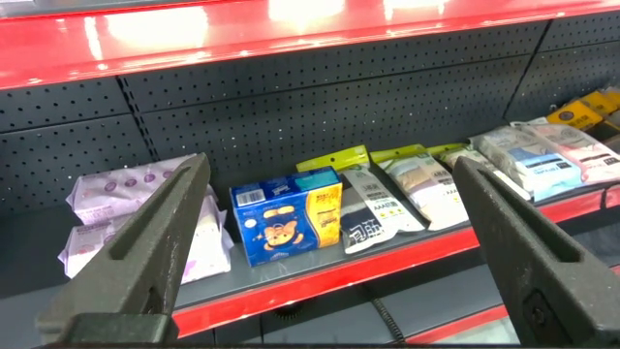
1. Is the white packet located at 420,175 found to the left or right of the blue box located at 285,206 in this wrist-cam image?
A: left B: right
B
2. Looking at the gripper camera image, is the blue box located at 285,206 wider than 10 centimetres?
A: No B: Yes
B
